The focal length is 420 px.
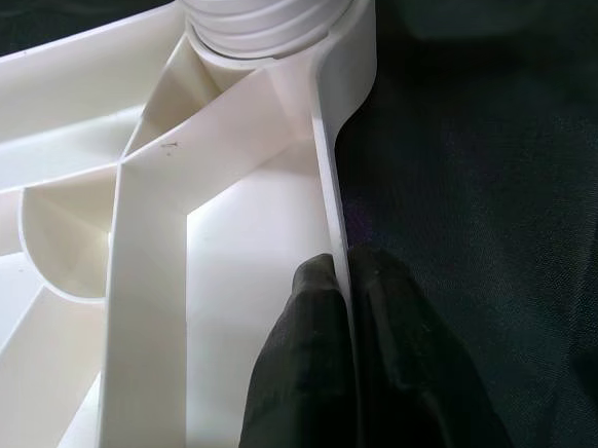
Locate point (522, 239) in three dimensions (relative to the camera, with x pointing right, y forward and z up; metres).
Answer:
(0.065, 0.120, -0.005)

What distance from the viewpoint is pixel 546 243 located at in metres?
0.118

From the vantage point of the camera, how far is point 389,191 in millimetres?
134

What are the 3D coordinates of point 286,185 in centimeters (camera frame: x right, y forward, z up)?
(-0.4, 14.2, 1.3)

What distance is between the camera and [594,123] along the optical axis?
130 mm

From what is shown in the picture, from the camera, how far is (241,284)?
133 millimetres

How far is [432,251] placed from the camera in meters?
0.125

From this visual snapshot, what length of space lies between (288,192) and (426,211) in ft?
0.149

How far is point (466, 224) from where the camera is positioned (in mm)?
124

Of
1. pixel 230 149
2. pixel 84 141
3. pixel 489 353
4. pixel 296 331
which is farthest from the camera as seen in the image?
pixel 84 141

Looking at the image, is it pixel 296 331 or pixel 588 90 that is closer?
pixel 296 331

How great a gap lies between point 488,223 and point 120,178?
11.1 centimetres

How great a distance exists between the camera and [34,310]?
13.2 centimetres

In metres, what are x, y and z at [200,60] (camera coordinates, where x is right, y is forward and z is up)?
(-0.032, 0.137, 0.053)

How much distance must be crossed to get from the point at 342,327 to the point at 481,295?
0.067 metres

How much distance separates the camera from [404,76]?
0.149 metres

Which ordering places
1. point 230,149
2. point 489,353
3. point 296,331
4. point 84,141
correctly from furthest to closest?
point 84,141, point 230,149, point 489,353, point 296,331

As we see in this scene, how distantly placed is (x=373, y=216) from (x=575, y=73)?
0.084 metres

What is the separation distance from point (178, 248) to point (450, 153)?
0.095 m

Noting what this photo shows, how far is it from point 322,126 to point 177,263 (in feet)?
0.225

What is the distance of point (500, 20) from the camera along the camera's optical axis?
151mm

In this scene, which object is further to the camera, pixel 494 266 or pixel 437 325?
pixel 494 266

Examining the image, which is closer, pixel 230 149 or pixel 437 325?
pixel 437 325
